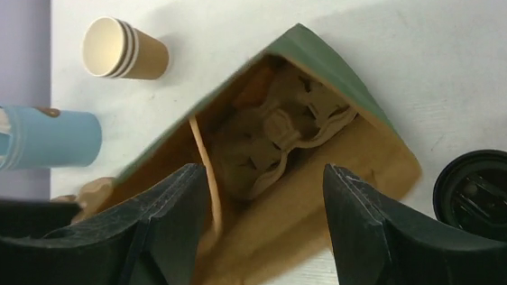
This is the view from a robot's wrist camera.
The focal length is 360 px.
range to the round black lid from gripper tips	23.8 centimeters
